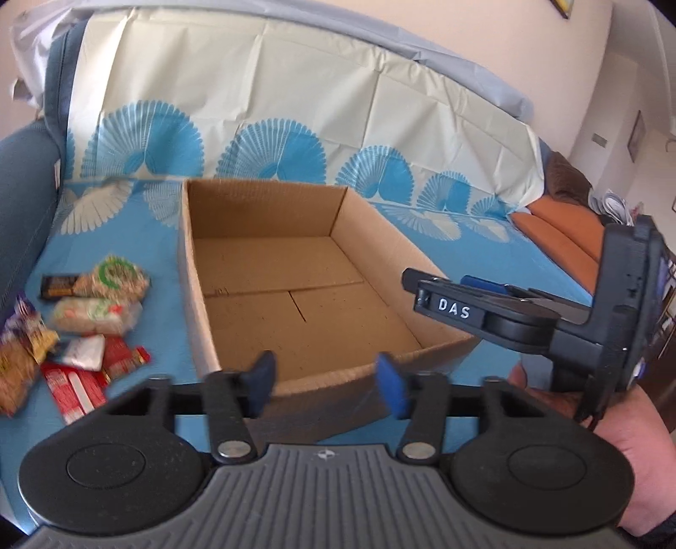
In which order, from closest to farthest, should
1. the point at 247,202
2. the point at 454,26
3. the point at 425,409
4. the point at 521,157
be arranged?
the point at 425,409 < the point at 247,202 < the point at 454,26 < the point at 521,157

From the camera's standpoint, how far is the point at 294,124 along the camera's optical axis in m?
0.642

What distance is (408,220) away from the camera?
2.696ft

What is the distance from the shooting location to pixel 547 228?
3.493ft

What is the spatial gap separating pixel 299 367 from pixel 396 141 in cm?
69.9

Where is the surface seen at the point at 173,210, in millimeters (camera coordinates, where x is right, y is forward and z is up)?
(-300, 547, 140)

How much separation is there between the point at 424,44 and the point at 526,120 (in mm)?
627

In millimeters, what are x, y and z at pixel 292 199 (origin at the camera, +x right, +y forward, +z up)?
(-57, 491, 134)

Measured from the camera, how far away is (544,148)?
3.743 ft

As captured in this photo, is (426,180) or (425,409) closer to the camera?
(425,409)

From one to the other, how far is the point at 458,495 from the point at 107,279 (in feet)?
1.371

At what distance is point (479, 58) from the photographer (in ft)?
2.844

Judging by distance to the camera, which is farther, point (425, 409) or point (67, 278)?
point (67, 278)

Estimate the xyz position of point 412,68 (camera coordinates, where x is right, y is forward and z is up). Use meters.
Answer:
(0.238, 0.709, 0.601)

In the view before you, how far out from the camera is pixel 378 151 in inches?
30.73

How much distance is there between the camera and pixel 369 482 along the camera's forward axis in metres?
0.051

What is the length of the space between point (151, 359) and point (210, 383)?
0.912ft

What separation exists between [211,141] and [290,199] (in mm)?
249

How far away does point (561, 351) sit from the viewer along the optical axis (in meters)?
0.128

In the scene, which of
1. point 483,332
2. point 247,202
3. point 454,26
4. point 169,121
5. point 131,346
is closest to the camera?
point 483,332

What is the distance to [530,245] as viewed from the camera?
40.54 inches

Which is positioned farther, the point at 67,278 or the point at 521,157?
the point at 521,157

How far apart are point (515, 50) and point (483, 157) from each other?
2.004ft
